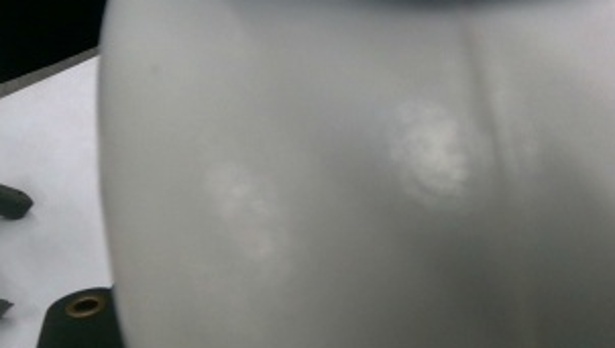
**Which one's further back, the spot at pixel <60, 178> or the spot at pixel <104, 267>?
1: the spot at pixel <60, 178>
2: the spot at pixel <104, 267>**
1: the spot at pixel <60, 178>

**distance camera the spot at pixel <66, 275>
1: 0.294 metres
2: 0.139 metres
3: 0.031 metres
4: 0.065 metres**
1: 0.294 metres

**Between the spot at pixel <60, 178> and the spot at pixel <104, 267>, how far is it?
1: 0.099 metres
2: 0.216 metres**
1: 0.099 metres

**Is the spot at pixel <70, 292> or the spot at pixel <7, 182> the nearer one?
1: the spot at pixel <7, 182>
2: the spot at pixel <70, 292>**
2: the spot at pixel <70, 292>

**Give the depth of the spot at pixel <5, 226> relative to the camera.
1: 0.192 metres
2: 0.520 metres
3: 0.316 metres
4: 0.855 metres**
3: 0.316 metres

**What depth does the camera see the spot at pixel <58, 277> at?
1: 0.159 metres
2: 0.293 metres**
2: 0.293 metres

